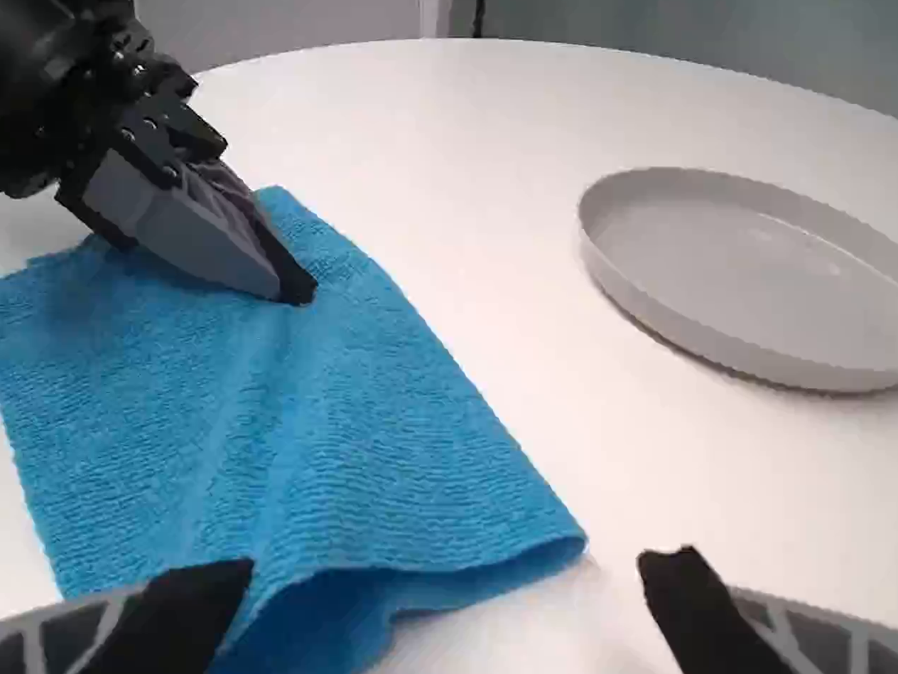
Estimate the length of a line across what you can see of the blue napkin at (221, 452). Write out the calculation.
Real size ≈ 13.9 cm
Edges: (46, 551), (433, 334)
Apparent size = sqrt((433 - 46)^2 + (551 - 334)^2) = 444 px
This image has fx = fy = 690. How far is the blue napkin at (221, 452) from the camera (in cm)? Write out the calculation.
Distance from the camera = focal length * real size / apparent size = 690 * 13.9 / 444 = 21.6 cm
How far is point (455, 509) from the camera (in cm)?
19.1
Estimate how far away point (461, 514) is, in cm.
18.9
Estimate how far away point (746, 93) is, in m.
0.641
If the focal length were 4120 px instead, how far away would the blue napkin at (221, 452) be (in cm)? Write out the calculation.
Distance from the camera = focal length * real size / apparent size = 4120 * 13.9 / 444 = 129.0 cm
